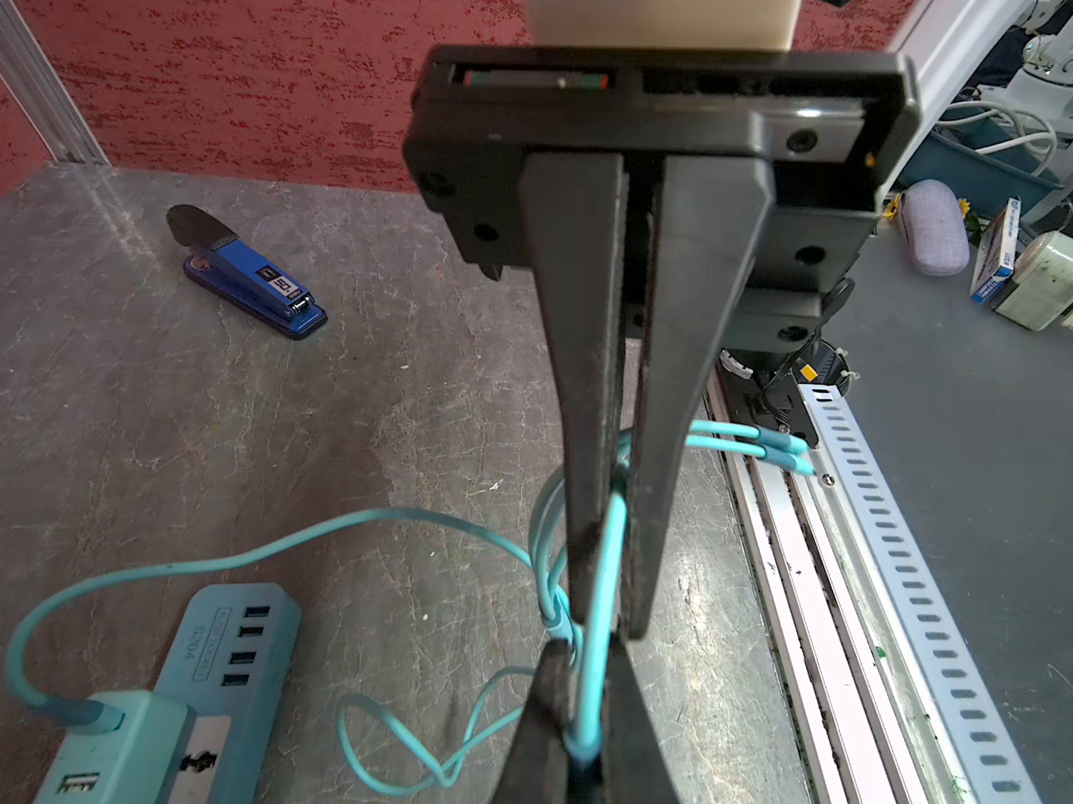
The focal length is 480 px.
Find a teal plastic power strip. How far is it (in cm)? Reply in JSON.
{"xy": [224, 671], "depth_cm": 24.7}
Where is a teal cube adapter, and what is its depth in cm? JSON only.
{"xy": [110, 770], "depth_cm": 18.6}
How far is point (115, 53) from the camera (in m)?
0.533
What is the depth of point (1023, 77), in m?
0.962
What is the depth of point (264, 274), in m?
0.415
